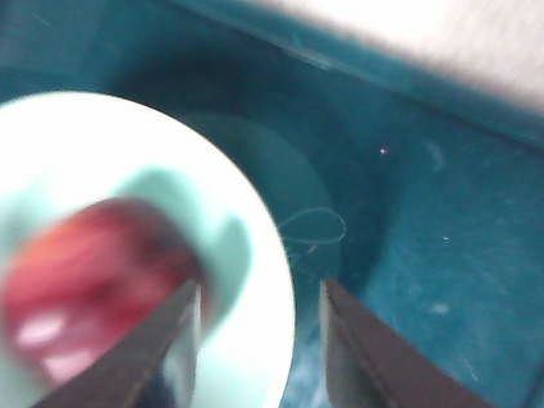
[request] Do you need to move left to be aligned with the tray @ <451, 228>? Write 1 for yes and 0 for no.
[reply] 0
[request] Do you need to move left to be aligned with the blurred reddish plum @ <88, 292>? Write 1 for yes and 0 for no.
[reply] 1
[request] What distance along the pointing axis separates the jaws from the tray @ <451, 228>? (in centimetres) No need to be exact.
[reply] approximately 7 centimetres
[request] Teleop check — nudging the hand 2 centimetres forward, would it still be short of the blurred reddish plum @ <88, 292>? Write 1 for yes and 0 for no.
[reply] 1
